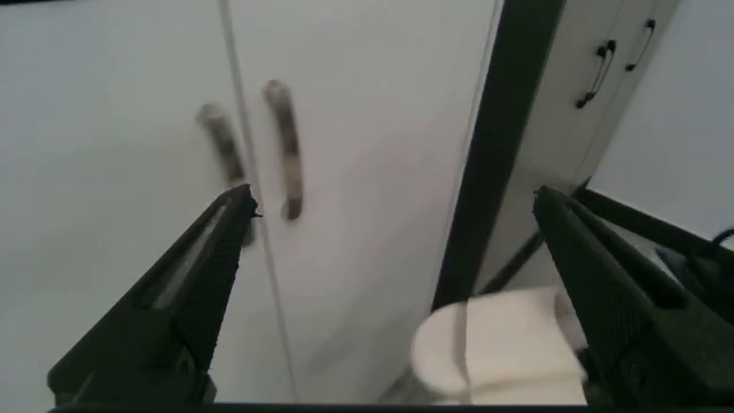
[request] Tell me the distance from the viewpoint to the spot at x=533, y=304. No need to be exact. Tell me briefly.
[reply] The range from the camera to the spot at x=533, y=304 is 35 cm.
